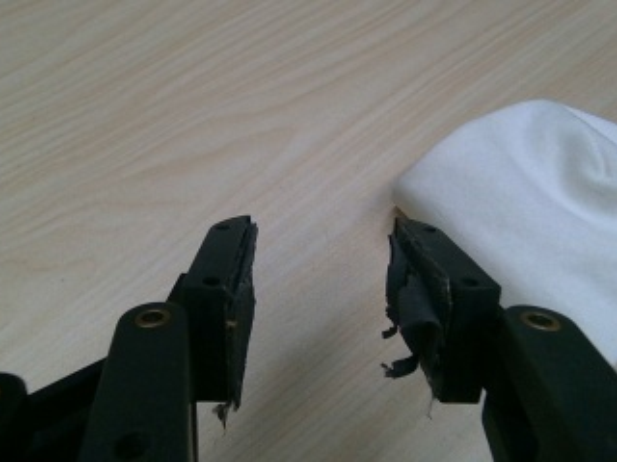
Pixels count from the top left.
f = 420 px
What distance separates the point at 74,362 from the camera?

13.0 centimeters

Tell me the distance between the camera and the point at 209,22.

21.6 centimeters

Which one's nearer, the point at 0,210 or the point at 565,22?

The point at 0,210

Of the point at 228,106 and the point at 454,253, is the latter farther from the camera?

Nope

